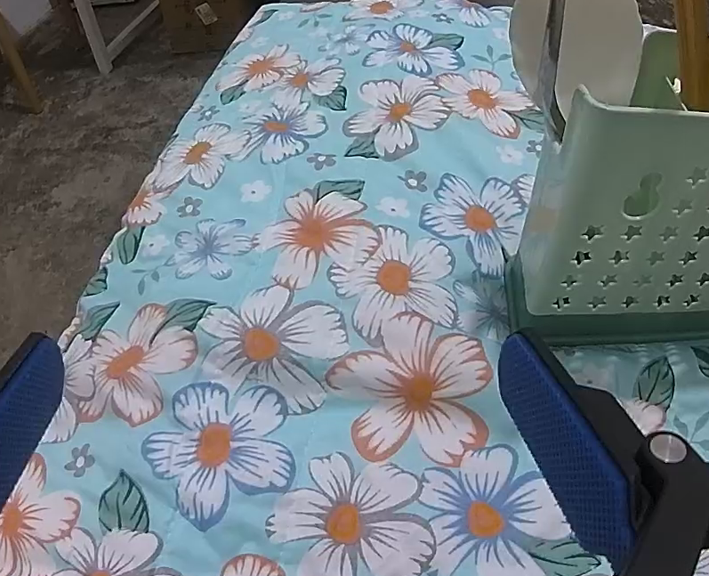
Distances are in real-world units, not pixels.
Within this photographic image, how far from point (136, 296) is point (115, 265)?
0.039m

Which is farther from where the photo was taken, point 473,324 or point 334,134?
point 334,134

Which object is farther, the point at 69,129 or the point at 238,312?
the point at 69,129

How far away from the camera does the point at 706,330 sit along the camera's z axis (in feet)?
0.839

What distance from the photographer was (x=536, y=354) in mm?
103

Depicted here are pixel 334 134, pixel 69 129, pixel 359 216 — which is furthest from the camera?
pixel 69 129

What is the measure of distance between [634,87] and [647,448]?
0.642 ft

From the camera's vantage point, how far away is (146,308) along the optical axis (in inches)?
10.68

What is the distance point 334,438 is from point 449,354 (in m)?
0.063

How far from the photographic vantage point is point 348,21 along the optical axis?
0.431 meters

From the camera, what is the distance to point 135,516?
0.214 m

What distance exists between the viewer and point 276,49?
1.412ft

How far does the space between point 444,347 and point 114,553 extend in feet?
0.566

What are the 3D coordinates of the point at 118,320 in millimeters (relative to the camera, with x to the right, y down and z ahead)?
(-125, 20, 275)

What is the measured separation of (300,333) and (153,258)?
4.27 inches

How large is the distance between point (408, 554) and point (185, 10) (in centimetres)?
140.1

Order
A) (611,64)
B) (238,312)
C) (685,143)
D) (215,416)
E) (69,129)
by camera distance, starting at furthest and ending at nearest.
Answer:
(69,129) → (238,312) → (215,416) → (611,64) → (685,143)

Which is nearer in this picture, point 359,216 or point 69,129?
point 359,216

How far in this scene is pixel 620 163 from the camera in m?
0.176

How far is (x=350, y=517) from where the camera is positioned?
0.217 metres

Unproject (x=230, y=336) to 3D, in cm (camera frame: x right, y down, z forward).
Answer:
(-5.8, 2.4, 25.5)

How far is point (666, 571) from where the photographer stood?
52mm

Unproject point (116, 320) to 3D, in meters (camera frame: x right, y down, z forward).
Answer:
(-0.127, 0.021, 0.275)
